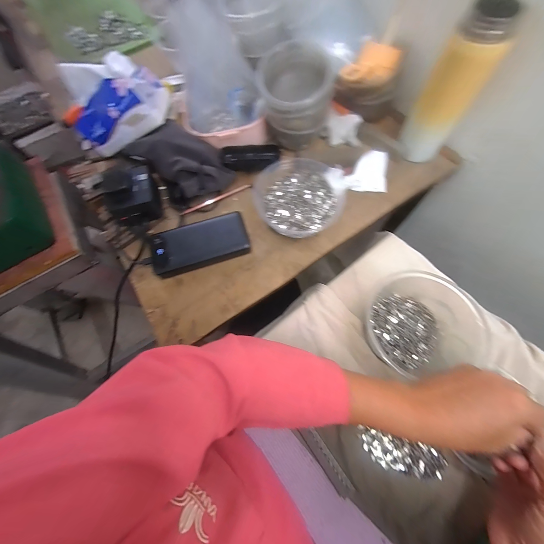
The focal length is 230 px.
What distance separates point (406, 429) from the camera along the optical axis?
20.5 centimetres

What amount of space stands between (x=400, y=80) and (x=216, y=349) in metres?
0.517

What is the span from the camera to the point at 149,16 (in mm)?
641

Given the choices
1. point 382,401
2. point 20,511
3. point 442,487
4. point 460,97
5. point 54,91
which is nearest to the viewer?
point 20,511

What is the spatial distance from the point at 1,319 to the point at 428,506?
5.455ft

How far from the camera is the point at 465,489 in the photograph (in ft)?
0.901

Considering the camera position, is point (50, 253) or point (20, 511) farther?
point (50, 253)

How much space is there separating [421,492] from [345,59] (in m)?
0.649

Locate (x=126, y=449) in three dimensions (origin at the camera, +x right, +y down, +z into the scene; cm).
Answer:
(-9.0, 11.0, 14.4)

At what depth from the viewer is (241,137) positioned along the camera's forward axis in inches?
16.67

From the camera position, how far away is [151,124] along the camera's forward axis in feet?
1.278

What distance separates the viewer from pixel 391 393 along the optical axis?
21.1 centimetres

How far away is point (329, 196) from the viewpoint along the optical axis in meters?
0.370

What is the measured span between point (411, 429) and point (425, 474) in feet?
0.506

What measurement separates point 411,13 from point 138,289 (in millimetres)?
594

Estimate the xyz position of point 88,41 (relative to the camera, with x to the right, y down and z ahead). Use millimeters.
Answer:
(-477, -599, 608)

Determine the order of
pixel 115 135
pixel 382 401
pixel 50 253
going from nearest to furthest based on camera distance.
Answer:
pixel 382 401, pixel 115 135, pixel 50 253

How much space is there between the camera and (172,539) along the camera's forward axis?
6.17 inches

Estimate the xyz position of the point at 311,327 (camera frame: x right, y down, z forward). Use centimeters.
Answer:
(6.1, 8.5, 35.8)

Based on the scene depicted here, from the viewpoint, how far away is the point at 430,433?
0.656 ft

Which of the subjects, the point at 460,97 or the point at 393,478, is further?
the point at 460,97

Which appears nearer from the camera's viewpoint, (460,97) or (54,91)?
(460,97)

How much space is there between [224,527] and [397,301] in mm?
329
